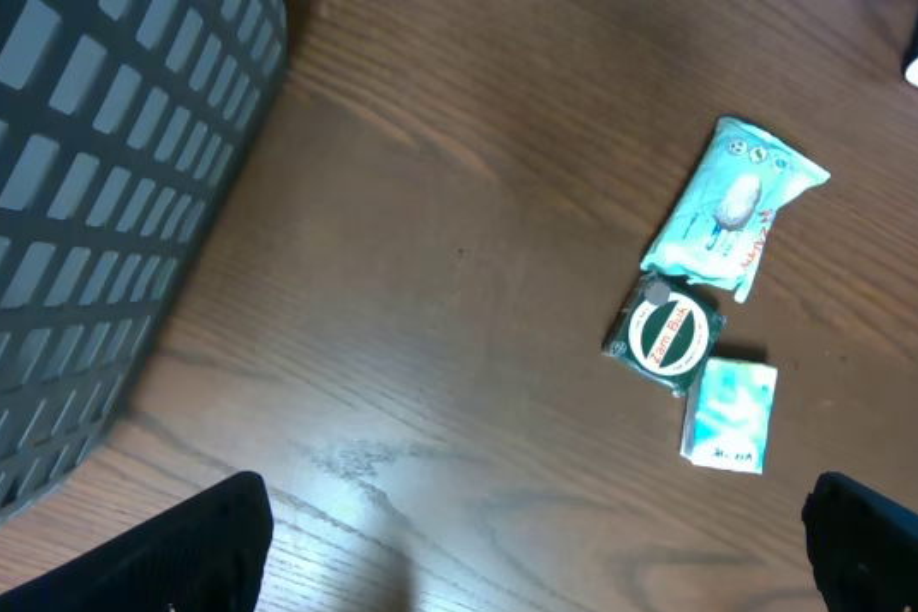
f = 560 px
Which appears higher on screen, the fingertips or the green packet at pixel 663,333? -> the green packet at pixel 663,333
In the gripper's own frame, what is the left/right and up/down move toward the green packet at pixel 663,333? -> right by 8.8 centimeters, then down by 10.8 centimeters
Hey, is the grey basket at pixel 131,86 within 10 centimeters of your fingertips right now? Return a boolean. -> false
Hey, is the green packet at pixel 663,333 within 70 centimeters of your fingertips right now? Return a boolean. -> true
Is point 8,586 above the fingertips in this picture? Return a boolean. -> false
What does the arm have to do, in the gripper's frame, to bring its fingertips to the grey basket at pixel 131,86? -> left by 15.6 centimeters, then up by 5.6 centimeters, then forward by 15.9 centimeters
